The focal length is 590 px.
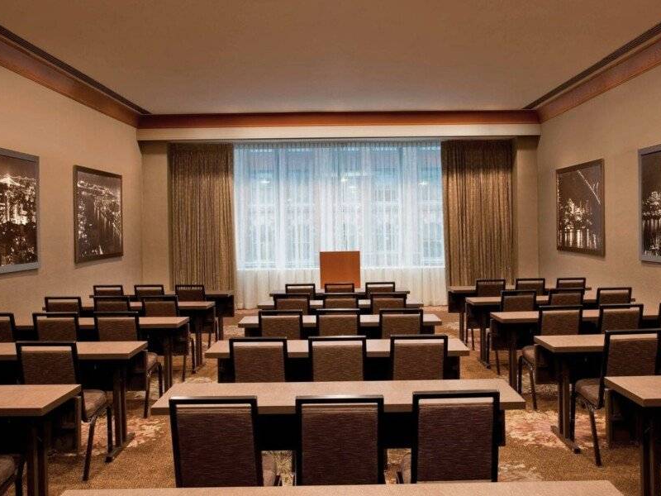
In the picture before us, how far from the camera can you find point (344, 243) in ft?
36.2

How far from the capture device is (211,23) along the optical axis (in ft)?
18.2

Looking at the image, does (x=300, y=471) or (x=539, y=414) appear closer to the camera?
(x=300, y=471)

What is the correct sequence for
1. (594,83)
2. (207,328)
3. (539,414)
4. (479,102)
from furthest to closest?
(479,102) → (594,83) → (207,328) → (539,414)

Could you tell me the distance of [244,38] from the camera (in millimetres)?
5991

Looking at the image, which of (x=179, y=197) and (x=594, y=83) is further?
(x=179, y=197)

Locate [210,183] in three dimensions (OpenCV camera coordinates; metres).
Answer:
(-2.17, -1.16, 10.71)

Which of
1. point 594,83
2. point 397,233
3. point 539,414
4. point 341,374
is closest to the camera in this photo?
point 341,374

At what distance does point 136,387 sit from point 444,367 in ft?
7.69

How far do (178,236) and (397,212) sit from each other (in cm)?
401

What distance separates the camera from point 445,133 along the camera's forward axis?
10.1 metres

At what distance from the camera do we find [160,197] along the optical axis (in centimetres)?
1040

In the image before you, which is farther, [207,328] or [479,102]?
[479,102]

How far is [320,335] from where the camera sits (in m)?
4.57

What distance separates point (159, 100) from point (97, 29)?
3164 mm

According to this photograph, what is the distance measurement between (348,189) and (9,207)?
607 centimetres

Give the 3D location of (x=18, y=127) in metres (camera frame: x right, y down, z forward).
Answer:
(-3.39, -1.31, 6.49)

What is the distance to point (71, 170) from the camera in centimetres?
769

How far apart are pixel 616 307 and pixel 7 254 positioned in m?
5.78

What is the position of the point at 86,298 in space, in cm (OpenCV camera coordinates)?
(-326, 68, 795)

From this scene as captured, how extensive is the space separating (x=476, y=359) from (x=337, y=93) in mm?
4212

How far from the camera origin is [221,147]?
10735 millimetres

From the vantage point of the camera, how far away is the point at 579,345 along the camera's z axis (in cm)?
376
